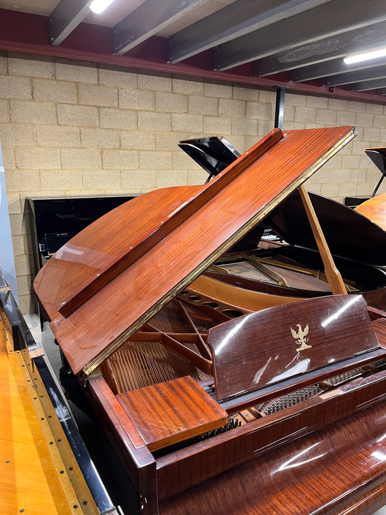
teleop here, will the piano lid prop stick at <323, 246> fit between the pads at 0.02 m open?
no
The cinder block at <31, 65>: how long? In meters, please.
0.40
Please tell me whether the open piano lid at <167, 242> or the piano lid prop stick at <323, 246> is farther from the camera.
piano lid prop stick
